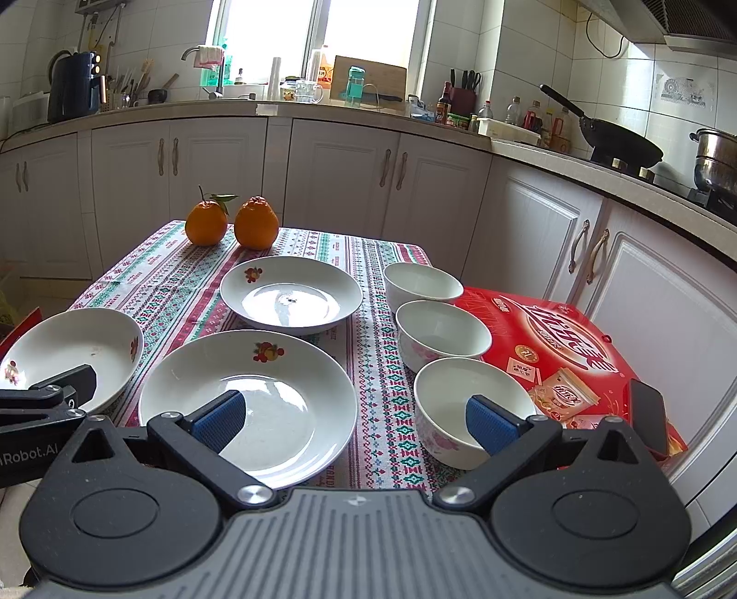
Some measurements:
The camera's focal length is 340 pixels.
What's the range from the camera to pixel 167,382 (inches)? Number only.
10.5
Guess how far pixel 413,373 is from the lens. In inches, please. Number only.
14.6
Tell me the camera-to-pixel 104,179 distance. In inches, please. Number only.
39.7
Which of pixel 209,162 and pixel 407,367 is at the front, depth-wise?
pixel 407,367
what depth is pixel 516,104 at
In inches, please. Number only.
46.6
